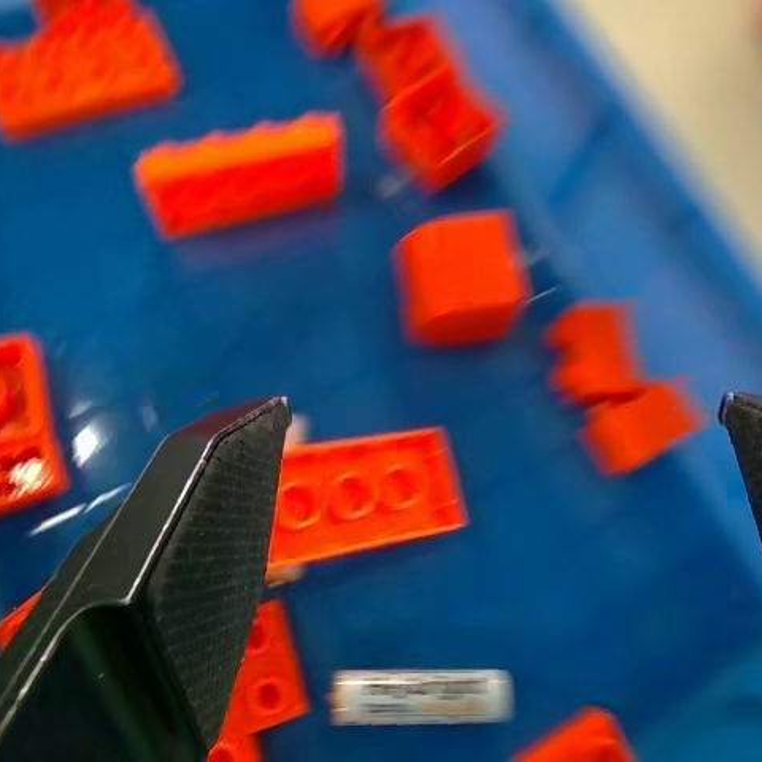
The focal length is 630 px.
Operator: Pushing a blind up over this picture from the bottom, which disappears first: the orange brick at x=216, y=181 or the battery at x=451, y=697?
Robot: the battery
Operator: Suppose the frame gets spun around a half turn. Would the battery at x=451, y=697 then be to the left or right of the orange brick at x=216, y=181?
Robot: left
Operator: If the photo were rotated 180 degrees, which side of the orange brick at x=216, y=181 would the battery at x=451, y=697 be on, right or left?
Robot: left
